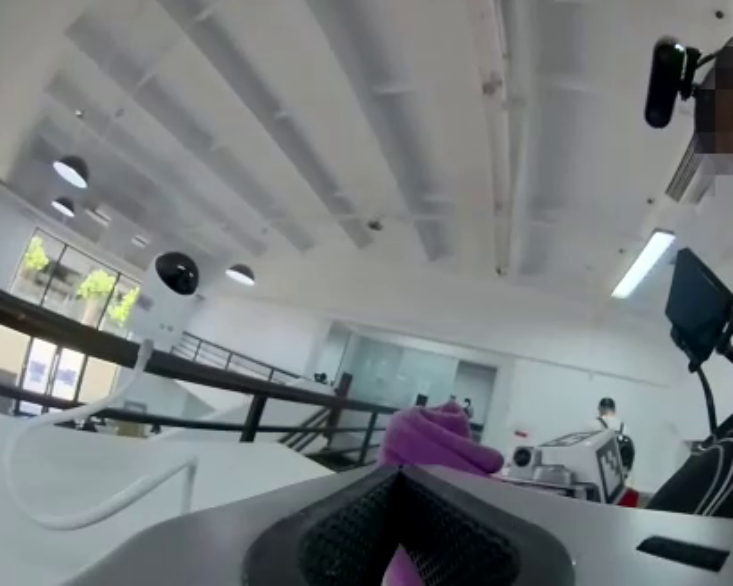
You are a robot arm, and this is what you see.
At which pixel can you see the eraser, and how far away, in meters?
Eraser not found.

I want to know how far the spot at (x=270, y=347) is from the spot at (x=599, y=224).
6.64 m.

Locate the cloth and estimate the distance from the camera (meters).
(x=440, y=436), 0.15 m

